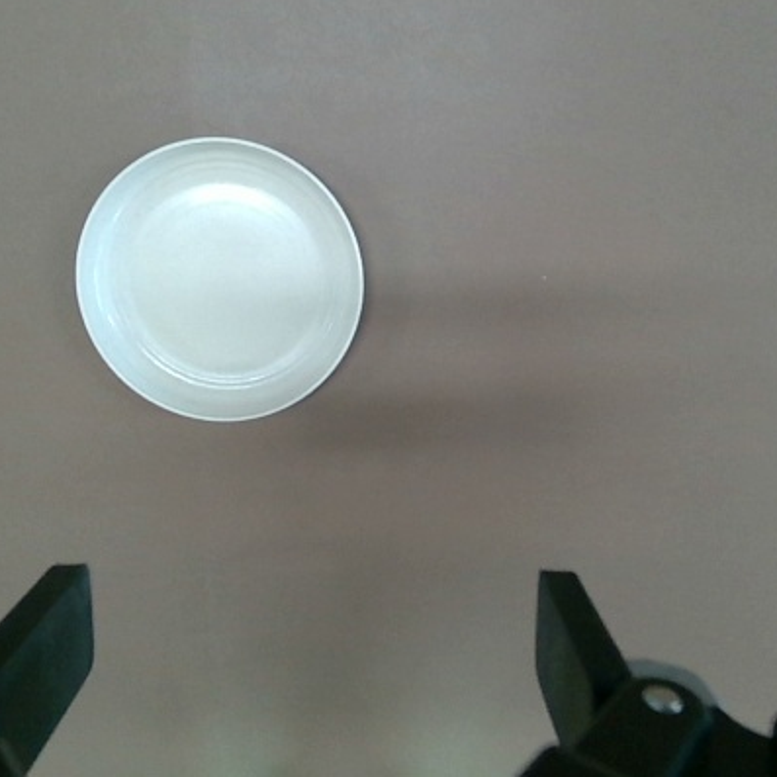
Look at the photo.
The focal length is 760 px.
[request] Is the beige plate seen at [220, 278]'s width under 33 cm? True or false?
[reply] True
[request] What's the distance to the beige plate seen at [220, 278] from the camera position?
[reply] 53.9 cm
